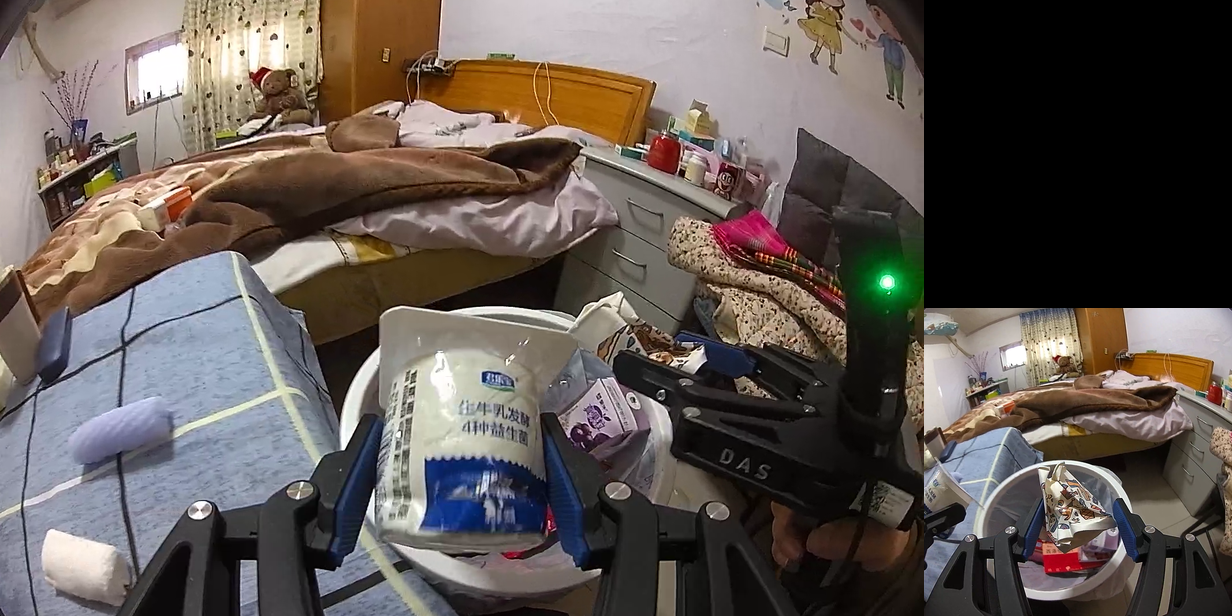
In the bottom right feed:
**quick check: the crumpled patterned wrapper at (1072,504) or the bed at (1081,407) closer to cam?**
Going with the crumpled patterned wrapper.

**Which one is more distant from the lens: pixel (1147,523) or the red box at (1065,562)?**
Pixel (1147,523) is further away.

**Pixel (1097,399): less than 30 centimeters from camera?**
No.

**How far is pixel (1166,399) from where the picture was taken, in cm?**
60.1 centimeters or so.

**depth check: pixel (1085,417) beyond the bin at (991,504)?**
Yes.

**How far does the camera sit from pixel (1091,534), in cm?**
Roughly 9.4 centimeters.

